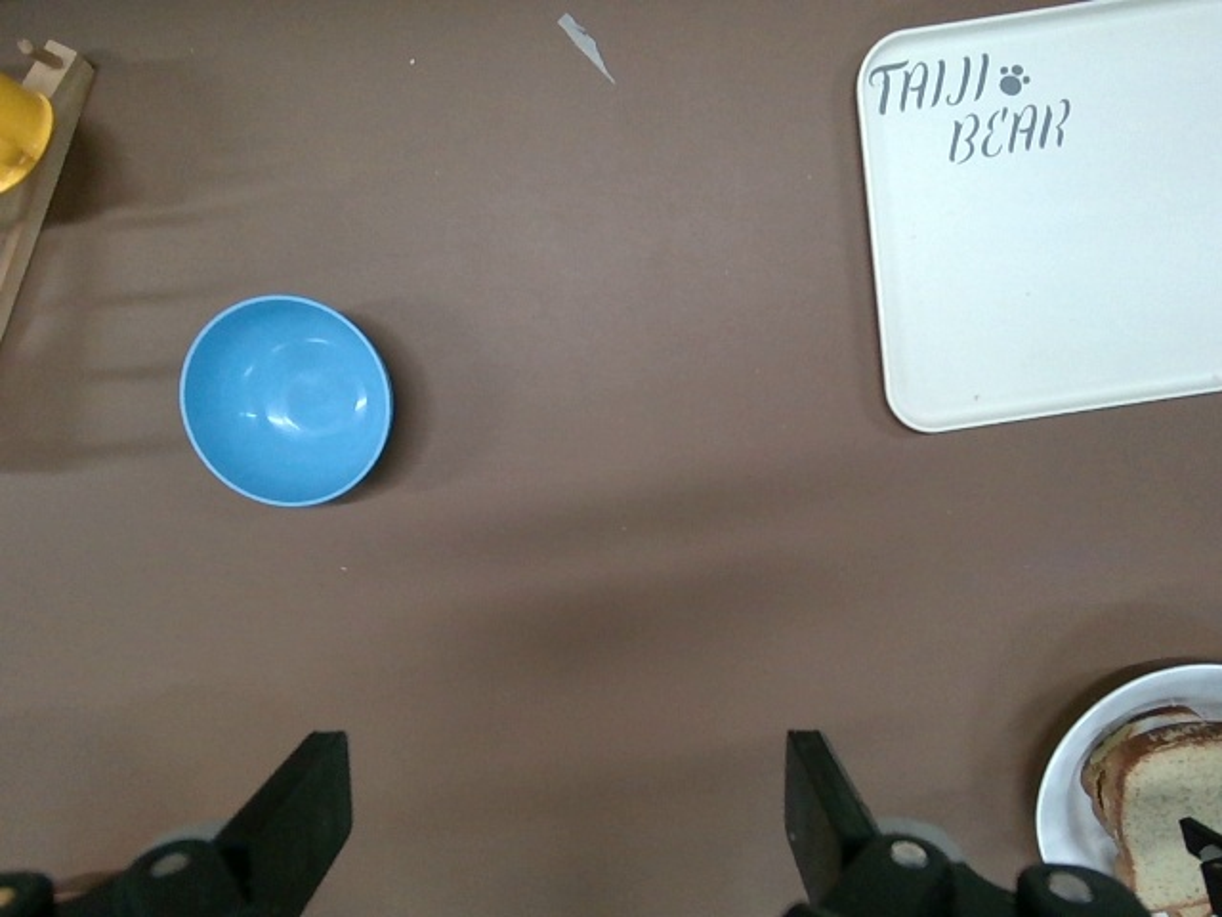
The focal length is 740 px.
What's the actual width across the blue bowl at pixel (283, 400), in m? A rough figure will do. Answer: Approx. 0.13 metres.
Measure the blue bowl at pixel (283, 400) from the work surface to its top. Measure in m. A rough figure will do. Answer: Approx. 0.04 metres.
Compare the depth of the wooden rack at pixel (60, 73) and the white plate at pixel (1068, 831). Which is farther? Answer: The white plate.
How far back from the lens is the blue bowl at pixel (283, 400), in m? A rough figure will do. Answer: Approx. 0.51 metres.
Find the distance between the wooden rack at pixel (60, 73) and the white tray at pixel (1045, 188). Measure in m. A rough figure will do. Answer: Approx. 0.65 metres.
